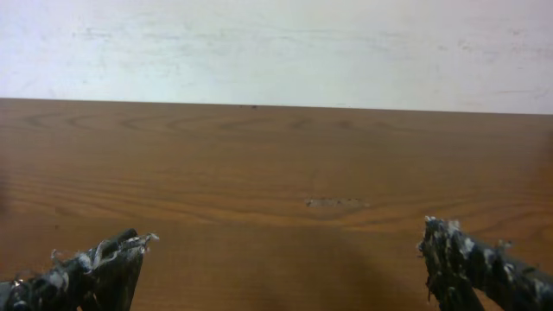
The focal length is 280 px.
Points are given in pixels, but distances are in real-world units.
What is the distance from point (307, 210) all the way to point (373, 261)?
0.09 m

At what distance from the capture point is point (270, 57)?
1.832 feet

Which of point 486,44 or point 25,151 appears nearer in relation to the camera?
point 25,151

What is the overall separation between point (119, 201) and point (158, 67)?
33.6cm

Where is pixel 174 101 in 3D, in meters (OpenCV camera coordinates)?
(-0.221, -0.116, 0.619)

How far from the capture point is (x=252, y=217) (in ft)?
1.09

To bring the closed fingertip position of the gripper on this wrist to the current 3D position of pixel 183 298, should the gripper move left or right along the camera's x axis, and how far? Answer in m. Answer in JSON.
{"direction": "left", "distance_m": 0.081}

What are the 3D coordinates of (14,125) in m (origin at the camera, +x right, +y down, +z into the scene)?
(-0.489, -0.053, 0.523)

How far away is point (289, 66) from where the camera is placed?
0.57 m

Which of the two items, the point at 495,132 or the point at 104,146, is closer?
the point at 104,146

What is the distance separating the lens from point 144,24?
1.777ft

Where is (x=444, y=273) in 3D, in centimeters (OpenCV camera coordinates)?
(5.0, 3.5, 8.2)

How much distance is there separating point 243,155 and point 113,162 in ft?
0.65

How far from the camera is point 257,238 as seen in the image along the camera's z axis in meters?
0.31

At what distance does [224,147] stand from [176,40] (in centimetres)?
25.6

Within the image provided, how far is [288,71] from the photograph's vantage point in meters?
0.57

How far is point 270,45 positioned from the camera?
547 mm

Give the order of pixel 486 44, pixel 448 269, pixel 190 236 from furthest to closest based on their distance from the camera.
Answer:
pixel 486 44
pixel 190 236
pixel 448 269

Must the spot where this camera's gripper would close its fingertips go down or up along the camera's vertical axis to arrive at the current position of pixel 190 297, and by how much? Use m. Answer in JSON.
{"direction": "down", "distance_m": 0.093}

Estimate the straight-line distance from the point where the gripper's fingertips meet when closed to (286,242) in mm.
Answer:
216

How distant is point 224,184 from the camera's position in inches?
15.12

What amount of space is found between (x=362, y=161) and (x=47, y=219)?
421 millimetres

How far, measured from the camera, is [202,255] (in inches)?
11.29

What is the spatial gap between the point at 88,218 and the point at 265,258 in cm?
21.7

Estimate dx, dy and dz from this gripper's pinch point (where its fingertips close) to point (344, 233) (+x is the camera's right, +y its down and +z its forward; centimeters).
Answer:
(7.9, 5.4, 21.9)

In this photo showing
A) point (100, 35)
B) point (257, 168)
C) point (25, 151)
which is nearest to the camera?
point (257, 168)

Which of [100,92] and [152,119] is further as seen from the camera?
[100,92]
